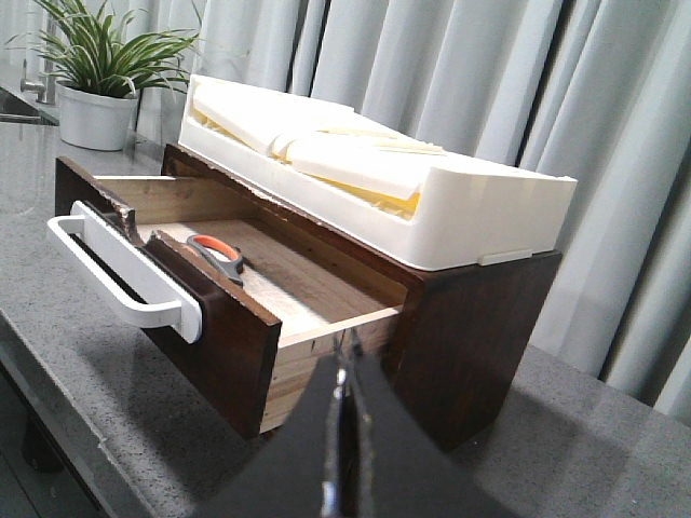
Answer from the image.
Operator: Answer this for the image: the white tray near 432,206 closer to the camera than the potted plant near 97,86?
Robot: yes
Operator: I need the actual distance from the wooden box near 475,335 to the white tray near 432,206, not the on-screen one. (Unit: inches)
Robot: 6.0 inches
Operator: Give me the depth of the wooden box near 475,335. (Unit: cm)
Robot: 45.8 centimetres
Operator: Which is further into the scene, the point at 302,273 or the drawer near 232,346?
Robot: the point at 302,273
